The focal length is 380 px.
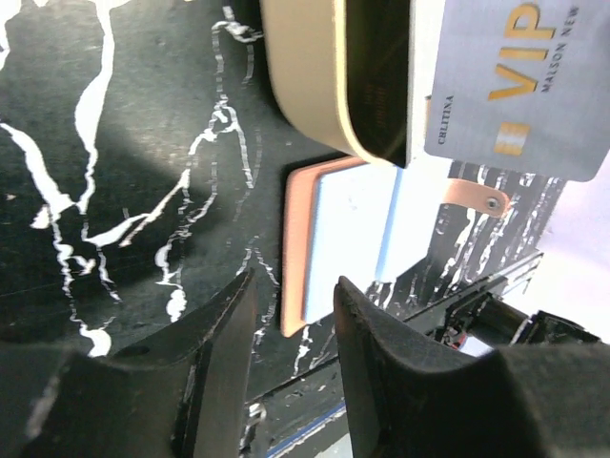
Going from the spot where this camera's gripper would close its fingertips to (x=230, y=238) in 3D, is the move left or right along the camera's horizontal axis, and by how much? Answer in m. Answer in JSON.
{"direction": "left", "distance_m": 0.029}

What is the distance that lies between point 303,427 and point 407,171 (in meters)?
0.225

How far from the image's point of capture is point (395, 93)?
4.84 inches

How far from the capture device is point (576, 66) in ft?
0.330

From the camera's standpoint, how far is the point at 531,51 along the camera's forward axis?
104mm

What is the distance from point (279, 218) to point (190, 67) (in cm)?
8.2

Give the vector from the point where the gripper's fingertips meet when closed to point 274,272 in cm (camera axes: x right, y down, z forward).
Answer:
(-1.1, 0.3, 5.0)

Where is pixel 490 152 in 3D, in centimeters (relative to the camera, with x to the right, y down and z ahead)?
(6.6, -2.7, 12.7)

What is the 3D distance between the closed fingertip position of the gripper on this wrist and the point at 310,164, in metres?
0.063

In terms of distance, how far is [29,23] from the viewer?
94 millimetres

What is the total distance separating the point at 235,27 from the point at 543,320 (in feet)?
1.631

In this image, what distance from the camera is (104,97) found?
112 millimetres

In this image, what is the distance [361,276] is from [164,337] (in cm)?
17.6

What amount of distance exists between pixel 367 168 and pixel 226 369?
136 mm

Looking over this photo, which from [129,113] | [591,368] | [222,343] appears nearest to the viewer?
[591,368]

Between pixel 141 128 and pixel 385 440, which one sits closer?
pixel 385 440

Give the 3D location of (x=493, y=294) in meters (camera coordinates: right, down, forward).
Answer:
(0.285, 0.091, 0.542)

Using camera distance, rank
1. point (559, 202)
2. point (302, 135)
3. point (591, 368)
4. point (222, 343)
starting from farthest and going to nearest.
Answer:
point (559, 202), point (302, 135), point (222, 343), point (591, 368)

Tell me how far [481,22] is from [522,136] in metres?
0.037

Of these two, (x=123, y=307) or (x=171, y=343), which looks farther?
(x=123, y=307)

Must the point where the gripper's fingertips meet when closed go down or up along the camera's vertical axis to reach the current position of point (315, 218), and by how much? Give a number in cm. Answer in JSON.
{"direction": "up", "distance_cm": 2.6}

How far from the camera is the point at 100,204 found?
4.89 inches

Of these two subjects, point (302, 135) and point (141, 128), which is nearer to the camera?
point (141, 128)

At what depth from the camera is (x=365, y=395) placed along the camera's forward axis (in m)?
0.082

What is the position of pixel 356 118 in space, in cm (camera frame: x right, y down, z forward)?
(2.3, -4.4, 14.7)

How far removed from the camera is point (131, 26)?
0.358 ft

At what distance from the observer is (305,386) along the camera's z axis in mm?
282
